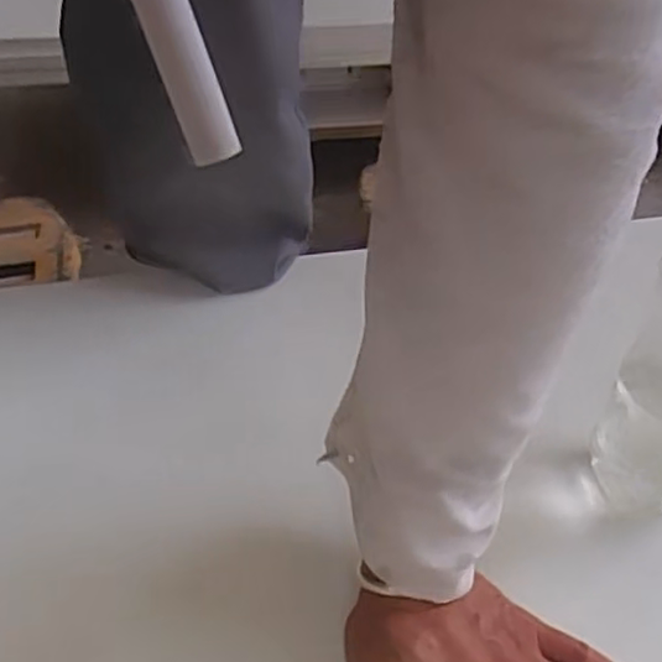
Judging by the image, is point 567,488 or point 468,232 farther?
point 567,488

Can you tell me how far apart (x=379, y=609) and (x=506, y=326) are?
183 mm

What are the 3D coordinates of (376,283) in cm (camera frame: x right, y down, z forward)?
(2.2, -2.2, 38.5)

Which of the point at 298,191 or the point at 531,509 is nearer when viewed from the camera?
the point at 531,509

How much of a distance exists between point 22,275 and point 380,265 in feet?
2.13

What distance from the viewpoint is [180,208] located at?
0.69 metres

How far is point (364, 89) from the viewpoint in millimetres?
1265

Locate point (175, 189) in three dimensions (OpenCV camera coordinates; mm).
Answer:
(-130, -117, 685)

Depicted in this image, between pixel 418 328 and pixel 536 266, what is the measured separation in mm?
58

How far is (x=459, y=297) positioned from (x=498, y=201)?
0.04 metres

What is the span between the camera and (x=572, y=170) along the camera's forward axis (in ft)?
1.03

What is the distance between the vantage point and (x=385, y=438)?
15.65 inches

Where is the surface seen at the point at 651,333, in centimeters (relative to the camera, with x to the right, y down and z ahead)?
(20.5, 0.2, 51.3)

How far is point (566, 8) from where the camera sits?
275 millimetres

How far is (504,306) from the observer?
1.102ft

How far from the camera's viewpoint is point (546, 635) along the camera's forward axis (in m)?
0.43

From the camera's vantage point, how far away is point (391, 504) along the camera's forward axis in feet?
1.34

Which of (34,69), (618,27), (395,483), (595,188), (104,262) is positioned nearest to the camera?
(618,27)

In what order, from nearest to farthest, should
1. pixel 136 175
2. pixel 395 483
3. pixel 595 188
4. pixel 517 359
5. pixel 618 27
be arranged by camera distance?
pixel 618 27, pixel 595 188, pixel 517 359, pixel 395 483, pixel 136 175

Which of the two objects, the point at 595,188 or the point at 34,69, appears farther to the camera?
the point at 34,69

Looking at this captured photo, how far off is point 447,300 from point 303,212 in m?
0.41

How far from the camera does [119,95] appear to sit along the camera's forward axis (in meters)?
0.66

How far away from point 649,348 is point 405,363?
21.9cm
